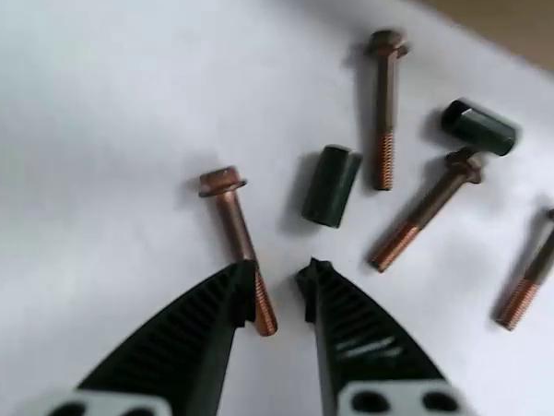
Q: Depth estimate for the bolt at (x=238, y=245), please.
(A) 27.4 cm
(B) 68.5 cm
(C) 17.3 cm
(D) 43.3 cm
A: (C) 17.3 cm
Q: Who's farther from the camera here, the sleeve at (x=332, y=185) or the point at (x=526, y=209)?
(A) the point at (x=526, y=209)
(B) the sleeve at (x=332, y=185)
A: (A) the point at (x=526, y=209)
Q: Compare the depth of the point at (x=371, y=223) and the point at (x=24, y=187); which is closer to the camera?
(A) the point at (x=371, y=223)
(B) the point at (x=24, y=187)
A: (B) the point at (x=24, y=187)
